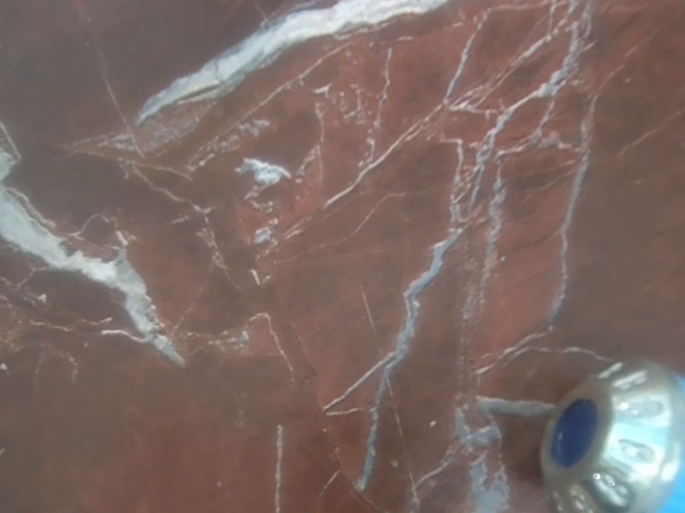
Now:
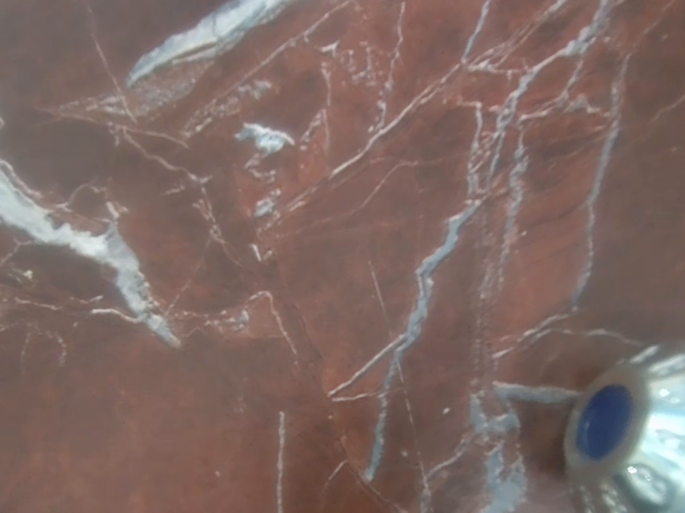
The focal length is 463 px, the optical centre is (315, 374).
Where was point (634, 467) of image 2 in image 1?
[598, 473]
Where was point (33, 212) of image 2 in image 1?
[48, 240]
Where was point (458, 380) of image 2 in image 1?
[444, 395]
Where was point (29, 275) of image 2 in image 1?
[43, 298]
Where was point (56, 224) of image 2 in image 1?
[69, 251]
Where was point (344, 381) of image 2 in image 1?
[338, 396]
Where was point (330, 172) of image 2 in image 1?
[323, 203]
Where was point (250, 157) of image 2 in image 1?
[250, 190]
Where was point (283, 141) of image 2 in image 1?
[280, 174]
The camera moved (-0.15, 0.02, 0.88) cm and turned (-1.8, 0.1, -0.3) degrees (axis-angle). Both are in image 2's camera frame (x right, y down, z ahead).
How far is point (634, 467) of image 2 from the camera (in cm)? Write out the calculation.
In image 1: (598, 473)
Lens distortion: small
Without the rotation = (598, 473) rotated by (1.8, -0.1, 0.3) degrees = (595, 459)
Parallax in x = 595 - 634 = -39 px
Pixels from centre = 595 - 315 = 280 px
Depth = (focal length * move right - pixels from centre * move ahead) / parallax = (463 * (-0.15) - 280 * 0.88) / (-39) = (-69.45 - 246.4) / (-39) = -315.85 / (-39) = 8.1 cm
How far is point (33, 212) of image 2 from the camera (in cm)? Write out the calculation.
In image 1: (48, 240)
Lens distortion: small, but non-square pixels can throw off triangulation
Depth by eye ≈ 13.8 cm
